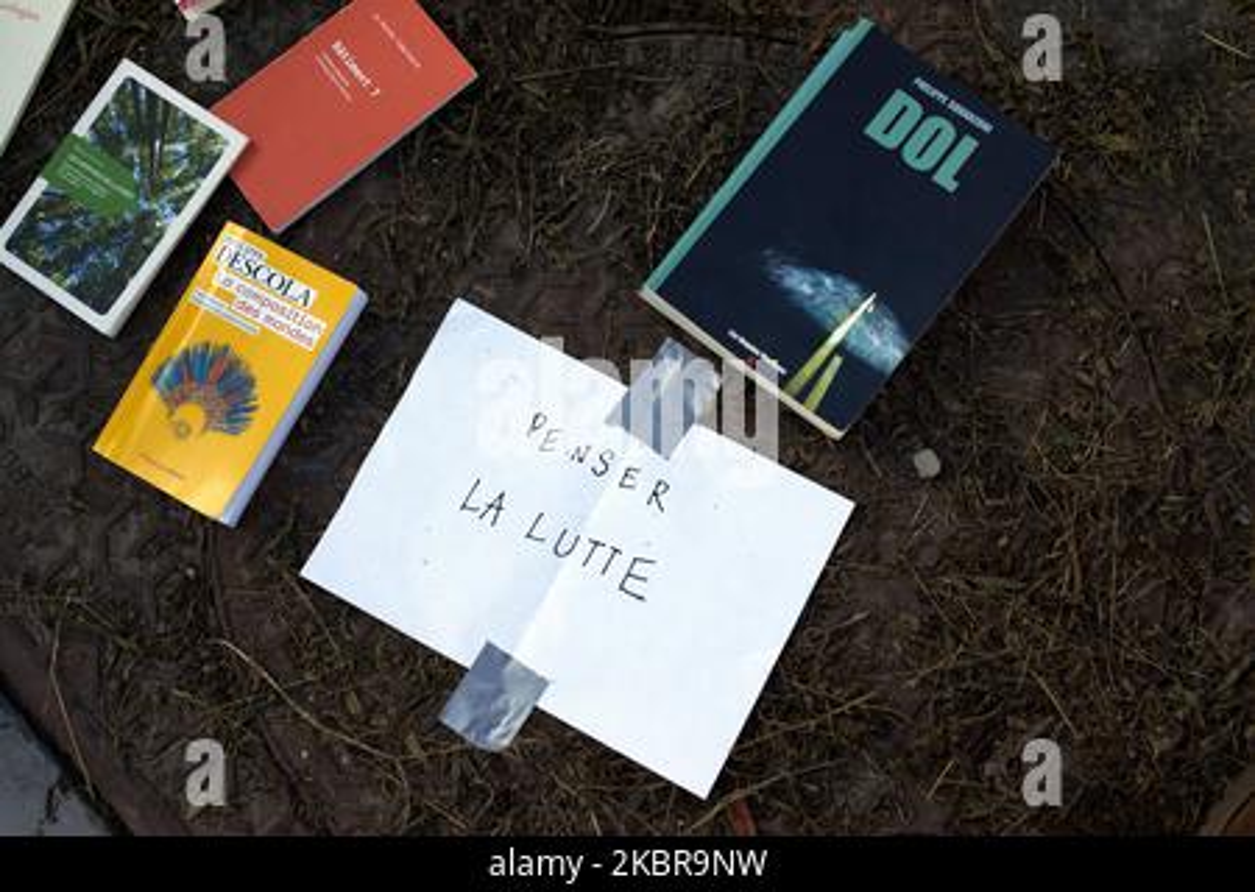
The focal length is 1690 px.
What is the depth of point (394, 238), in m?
1.143
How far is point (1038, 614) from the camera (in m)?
1.112
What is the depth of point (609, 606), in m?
1.118
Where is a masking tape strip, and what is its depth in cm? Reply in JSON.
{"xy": [667, 400], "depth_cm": 112.5}
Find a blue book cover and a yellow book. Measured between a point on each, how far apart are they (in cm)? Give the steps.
Blue book cover: at (849, 227), depth ≈ 110.6 cm
Yellow book: at (230, 374), depth ≈ 111.5 cm
Offset in the image plane ≈ 41.9 cm
Depth offset = 111.5 - 110.6 = 0.9 cm
Total distance = √(offset in the image plane² + depth offset²) = √(41.9² + 0.9²) = 41.9 cm
